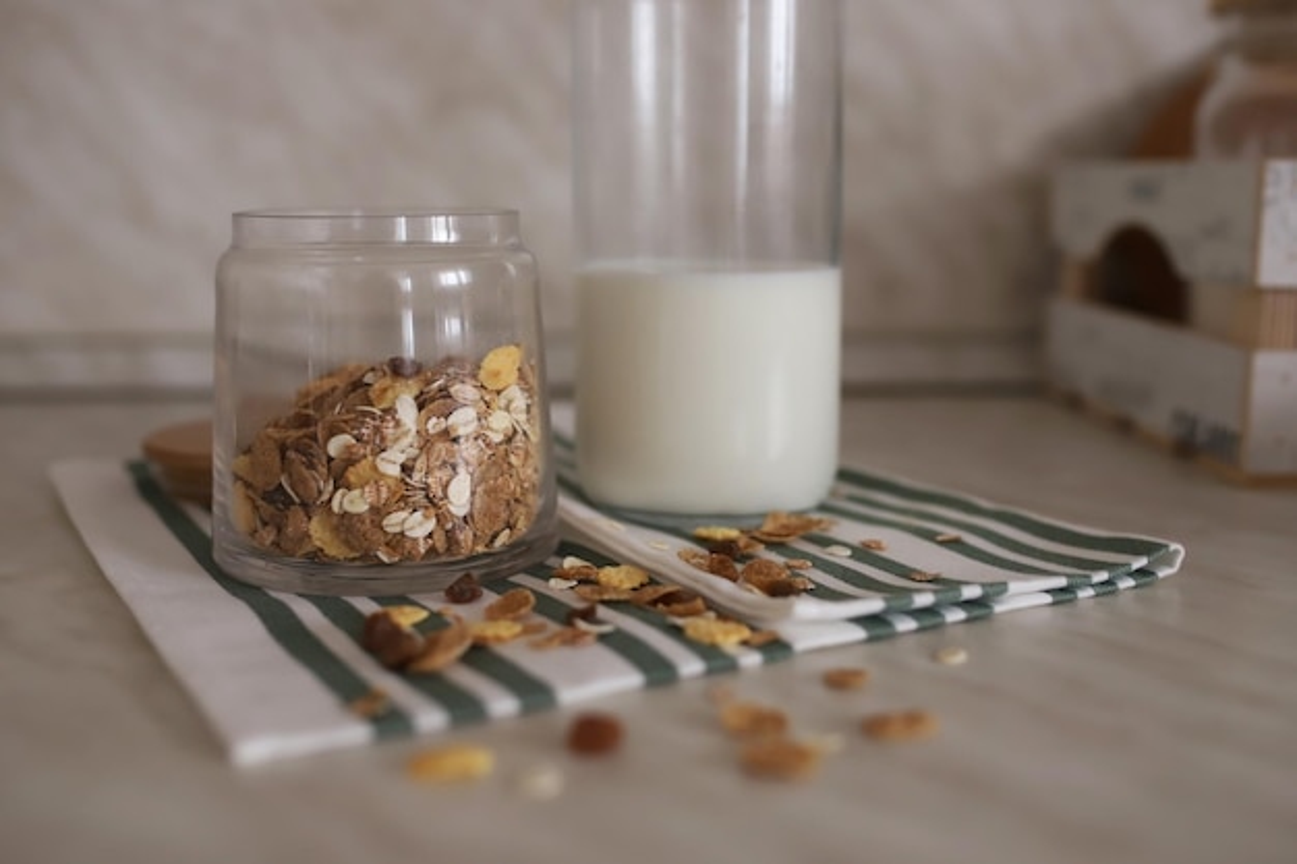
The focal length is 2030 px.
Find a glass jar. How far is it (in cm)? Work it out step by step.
Position in the image: (380, 400)
Endpoints: (376, 210), (384, 591)
Apparent size = sqrt((384 - 376)^2 + (591 - 210)^2) = 381 px
Actual size ≈ 12.2 cm
Depth = focal length * actual size / apparent size = 2030 * 12.2 / 381 = 65.0 cm
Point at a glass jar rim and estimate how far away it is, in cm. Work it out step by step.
Position in the image: (376, 226)
Endpoints: (235, 226), (516, 226)
Apparent size = 516 - 235 = 281 px
Actual size ≈ 9.1 cm
Depth = focal length * actual size / apparent size = 2030 * 9.1 / 281 = 65.7 cm
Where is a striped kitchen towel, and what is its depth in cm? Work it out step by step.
Position in the image: (326, 661)
Endpoints: (143, 628), (1179, 562)
Apparent size = sqrt((1179 - 143)^2 + (628 - 562)^2) = 1038 px
Actual size ≈ 31.5 cm
Depth = focal length * actual size / apparent size = 2030 * 31.5 / 1038 = 61.6 cm
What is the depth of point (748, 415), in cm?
73.4
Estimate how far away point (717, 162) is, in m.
0.760
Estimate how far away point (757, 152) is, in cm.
75.6
